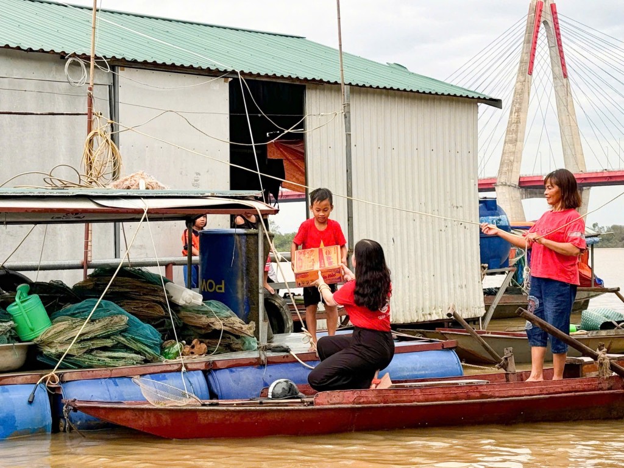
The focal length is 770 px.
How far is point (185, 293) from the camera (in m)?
7.500
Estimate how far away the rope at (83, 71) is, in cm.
940.6
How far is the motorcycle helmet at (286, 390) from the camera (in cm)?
653.3
